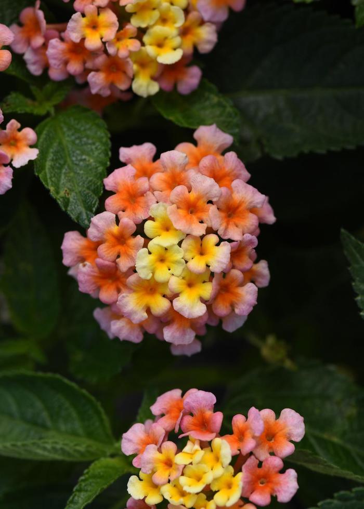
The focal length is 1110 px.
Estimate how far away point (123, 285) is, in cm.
19.2
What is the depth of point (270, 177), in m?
0.253
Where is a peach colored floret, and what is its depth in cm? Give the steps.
Pixel: (193, 205)
Endpoints: (181, 230), (207, 176)
Size in the image = √((207 - 181)² + (230 - 176)²) = 60 px
Physical size ≈ 1.0 cm
Distance = focal length × physical size / size in the image = 1110 × 1.0 / 60 = 18.5 cm
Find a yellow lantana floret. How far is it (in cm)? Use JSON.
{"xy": [191, 292], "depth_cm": 18.6}
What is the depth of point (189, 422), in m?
0.183
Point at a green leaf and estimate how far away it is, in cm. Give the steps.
Pixel: (74, 160)
Endpoints: (70, 108), (78, 222)
Size in the image = √((78 - 70)² + (222 - 108)²) = 114 px
Physical size ≈ 2.1 cm
Distance = focal length × physical size / size in the image = 1110 × 2.1 / 114 = 20.4 cm
